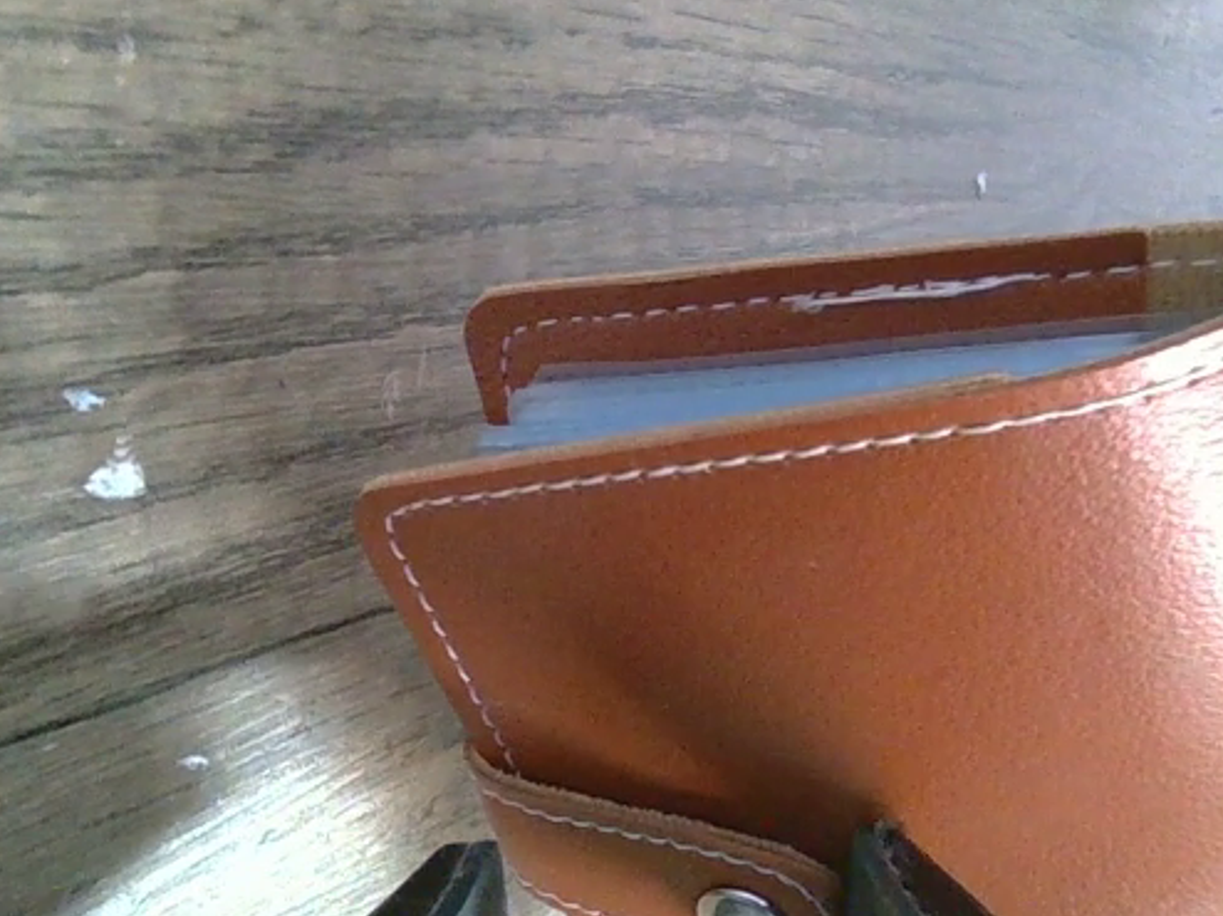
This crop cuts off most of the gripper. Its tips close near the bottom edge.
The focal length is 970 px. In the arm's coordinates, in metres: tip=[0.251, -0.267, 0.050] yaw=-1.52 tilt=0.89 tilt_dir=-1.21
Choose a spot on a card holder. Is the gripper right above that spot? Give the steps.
Card holder: pixel (984, 659)
Where the gripper would land: (677, 896)
Error right in the picture: about 0.005 m
Error up in the picture: about 0.028 m
Picture right, in the arm's axes = (cos(yaw), sin(yaw)) = (cos(-1.52), sin(-1.52)) = (0.051, -0.999)
Picture up, in the arm's axes = (-sin(yaw), cos(yaw)) = (0.999, 0.051)
Move = error right * picture right + error up * picture up = 0.005 * (0.051, -0.999) + 0.028 * (0.999, 0.051) = (0.028, -0.004) m
New position = tip + move = (0.251, -0.267) + (0.028, -0.004) = (0.279, -0.271) m
Distance to move = sqrt(0.028^2 + (-0.004)^2) = 0.028 m
Lined up (within 0.02 m)? 0.028 >= 0.02, so no
